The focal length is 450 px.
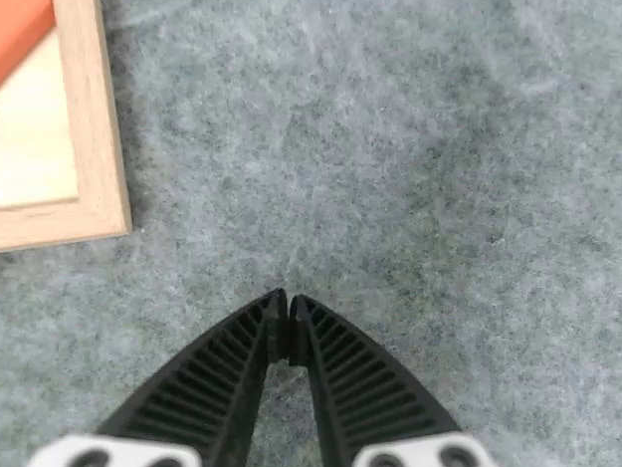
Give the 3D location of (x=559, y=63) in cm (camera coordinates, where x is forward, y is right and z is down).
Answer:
(15.8, 8.7, -5.9)

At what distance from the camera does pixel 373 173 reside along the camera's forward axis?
145 mm

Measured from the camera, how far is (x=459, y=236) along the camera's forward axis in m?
0.15

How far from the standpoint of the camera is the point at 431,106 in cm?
14.9

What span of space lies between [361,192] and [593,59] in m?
0.10

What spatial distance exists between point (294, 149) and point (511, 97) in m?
0.08

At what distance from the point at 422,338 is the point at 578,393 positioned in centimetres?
5.9

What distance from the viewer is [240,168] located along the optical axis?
138 millimetres

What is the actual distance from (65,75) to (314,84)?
0.232ft

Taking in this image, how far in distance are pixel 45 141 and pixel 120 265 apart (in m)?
0.04

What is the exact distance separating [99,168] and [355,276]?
80 millimetres

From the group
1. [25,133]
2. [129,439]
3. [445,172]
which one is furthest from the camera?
[445,172]

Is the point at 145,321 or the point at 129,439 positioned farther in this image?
the point at 145,321

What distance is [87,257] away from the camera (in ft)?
0.42

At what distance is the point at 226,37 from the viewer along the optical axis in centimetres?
13.9

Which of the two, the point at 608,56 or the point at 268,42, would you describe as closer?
the point at 268,42

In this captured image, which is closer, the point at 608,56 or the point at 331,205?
the point at 331,205

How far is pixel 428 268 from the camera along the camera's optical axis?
14.6cm

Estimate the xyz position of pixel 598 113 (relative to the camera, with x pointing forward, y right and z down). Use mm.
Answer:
(160, 102, -43)

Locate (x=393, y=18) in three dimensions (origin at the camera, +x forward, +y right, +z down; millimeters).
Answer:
(148, 27, -70)

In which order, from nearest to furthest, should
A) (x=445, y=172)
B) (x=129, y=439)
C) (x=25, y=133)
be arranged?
(x=129, y=439) → (x=25, y=133) → (x=445, y=172)

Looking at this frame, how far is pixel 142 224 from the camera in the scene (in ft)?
0.43

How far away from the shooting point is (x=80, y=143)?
0.397 ft
